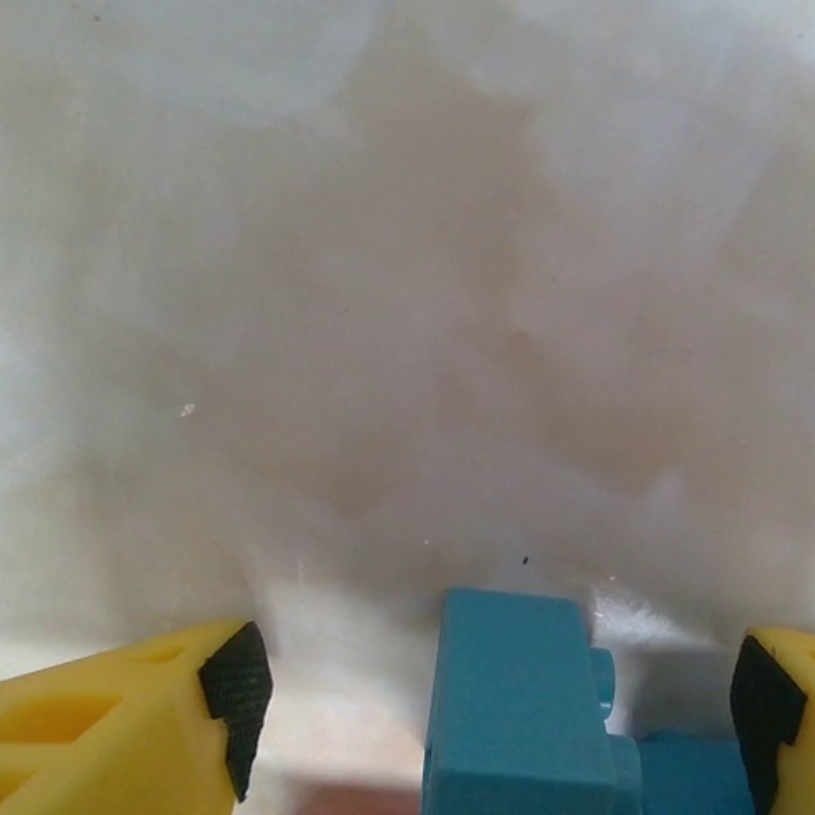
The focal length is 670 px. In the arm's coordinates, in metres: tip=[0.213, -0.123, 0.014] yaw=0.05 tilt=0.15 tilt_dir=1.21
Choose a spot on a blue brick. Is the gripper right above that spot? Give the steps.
Blue brick: pixel (513, 712)
Where the gripper would land: (496, 633)
Gap right in the image: about 0.000 m
Gap up in the image: about 0.006 m (as if seen from straight overhead; perspective puts the point's pixel below the landing spot)
Image right, in the arm's axes = (cos(yaw), sin(yaw)) = (cos(0.05), sin(0.05)) = (0.999, 0.050)
Image up, in the arm's axes = (-sin(yaw), cos(yaw)) = (-0.050, 0.999)
Move = gap right * image right + gap up * image up = 0.000 * (0.999, 0.050) + 0.006 * (-0.050, 0.999) = (0.000, 0.006) m
Goal = tip + move = (0.213, -0.123) + (0.000, 0.006) = (0.213, -0.117) m
Distance to move = sqrt(0.000^2 + 0.006^2) = 0.006 m
Lined up (within 0.02 m)? 0.006 < 0.02, so yes
